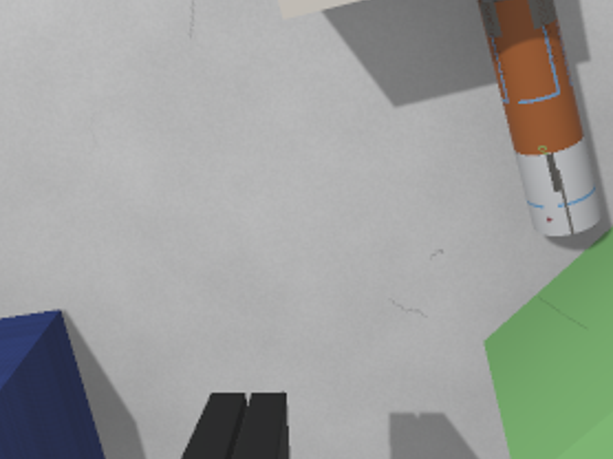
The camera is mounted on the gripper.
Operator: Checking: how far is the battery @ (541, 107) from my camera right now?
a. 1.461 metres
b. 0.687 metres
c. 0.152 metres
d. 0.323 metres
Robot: c
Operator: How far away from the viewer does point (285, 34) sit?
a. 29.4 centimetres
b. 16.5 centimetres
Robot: b
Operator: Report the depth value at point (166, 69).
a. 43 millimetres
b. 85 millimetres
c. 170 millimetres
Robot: c
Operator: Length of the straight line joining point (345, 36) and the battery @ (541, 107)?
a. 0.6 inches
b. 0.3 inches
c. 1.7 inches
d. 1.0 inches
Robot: c
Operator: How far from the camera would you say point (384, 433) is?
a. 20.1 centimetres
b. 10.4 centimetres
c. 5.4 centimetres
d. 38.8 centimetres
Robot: a
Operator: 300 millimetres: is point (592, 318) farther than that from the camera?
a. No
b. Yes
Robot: a
